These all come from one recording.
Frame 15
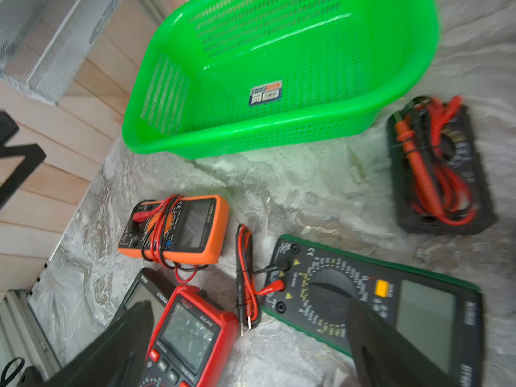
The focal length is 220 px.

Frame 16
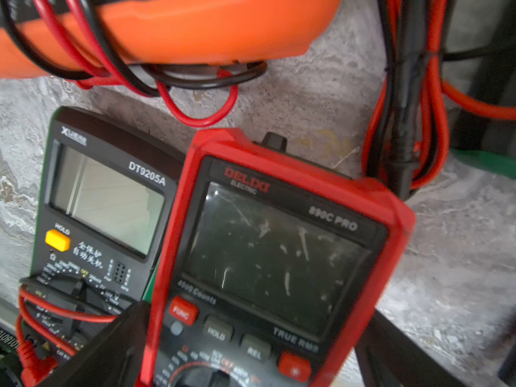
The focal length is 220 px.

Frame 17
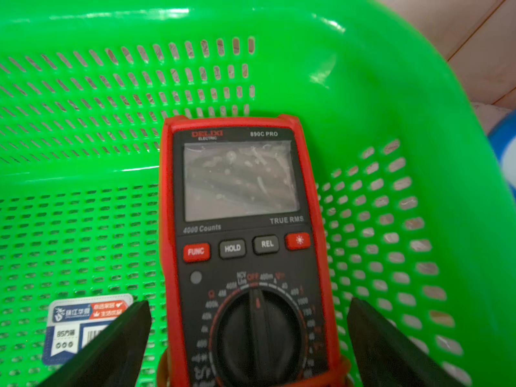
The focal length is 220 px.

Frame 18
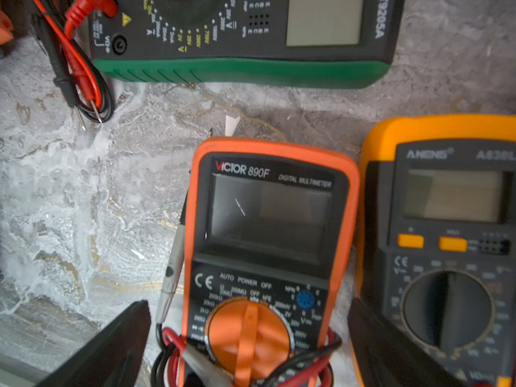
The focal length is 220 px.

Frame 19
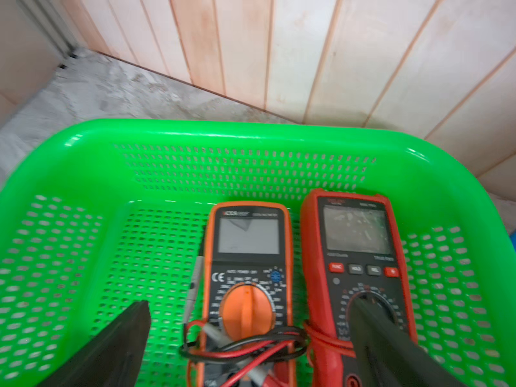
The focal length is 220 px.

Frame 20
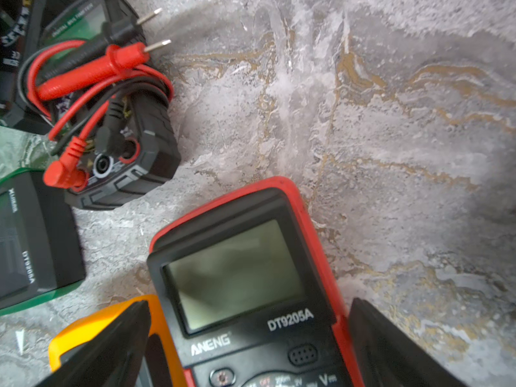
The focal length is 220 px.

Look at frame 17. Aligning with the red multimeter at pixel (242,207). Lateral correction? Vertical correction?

Left by 0.5 centimeters and up by 3.6 centimeters.

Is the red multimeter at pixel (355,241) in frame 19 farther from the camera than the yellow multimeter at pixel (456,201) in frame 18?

Yes.

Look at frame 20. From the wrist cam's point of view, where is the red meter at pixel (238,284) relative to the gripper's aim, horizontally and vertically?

Left by 0.7 centimeters and up by 0.5 centimeters.

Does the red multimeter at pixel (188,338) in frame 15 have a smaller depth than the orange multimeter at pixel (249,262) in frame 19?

No.

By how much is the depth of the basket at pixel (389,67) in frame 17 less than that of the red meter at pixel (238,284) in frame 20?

2.1 centimeters.

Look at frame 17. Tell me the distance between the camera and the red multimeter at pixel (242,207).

10.1 centimeters.

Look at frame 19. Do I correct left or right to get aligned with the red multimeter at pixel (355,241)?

Right.

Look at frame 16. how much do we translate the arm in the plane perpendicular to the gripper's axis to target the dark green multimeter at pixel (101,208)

Left by 7.9 centimeters and up by 3.0 centimeters.

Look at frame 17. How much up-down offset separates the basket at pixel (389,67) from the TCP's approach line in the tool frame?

Up by 9.0 centimeters.

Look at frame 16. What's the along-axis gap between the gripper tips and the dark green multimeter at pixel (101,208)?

3.4 centimeters.

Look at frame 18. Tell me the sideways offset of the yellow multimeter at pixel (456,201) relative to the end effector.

Right by 9.2 centimeters.

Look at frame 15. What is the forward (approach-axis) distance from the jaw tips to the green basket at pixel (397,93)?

12.4 centimeters.

